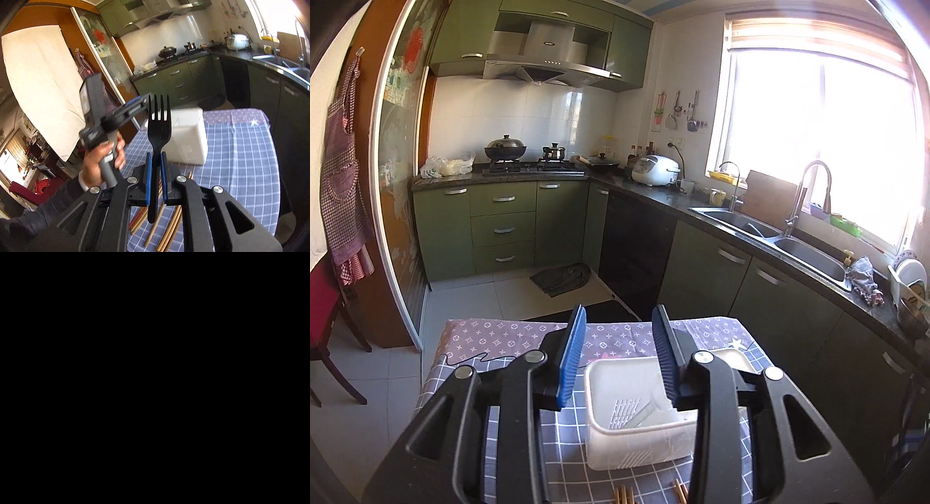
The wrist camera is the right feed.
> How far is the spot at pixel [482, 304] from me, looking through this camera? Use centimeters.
140.7
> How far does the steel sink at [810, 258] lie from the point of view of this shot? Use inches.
33.7
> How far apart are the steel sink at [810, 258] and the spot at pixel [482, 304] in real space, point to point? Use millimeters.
1930
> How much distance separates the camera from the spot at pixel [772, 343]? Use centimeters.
70.5
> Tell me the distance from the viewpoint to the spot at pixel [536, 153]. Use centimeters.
187.6
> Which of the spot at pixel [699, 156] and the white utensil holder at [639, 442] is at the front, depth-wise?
white utensil holder at [639, 442]
